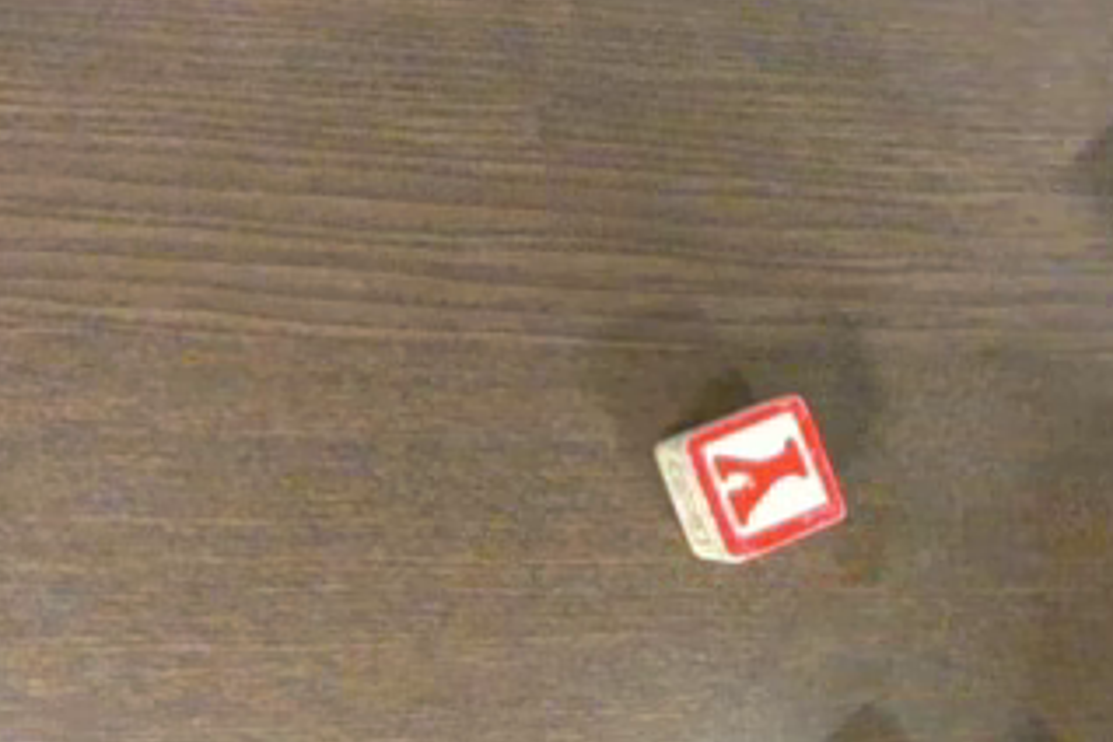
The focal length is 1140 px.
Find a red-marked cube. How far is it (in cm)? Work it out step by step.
Location: (743, 467)
Endpoints: (727, 419), (776, 547)
Span in the image = √((776 − 727)² + (547 − 419)²) = 137 px
Physical span ≈ 3.0 cm
Distance from the camera = focal length × physical span ÷ span in the image = 1140 × 3.0 ÷ 137 = 25.0 cm
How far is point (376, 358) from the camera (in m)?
0.277
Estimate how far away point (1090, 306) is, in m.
0.300
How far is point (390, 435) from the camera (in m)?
0.276
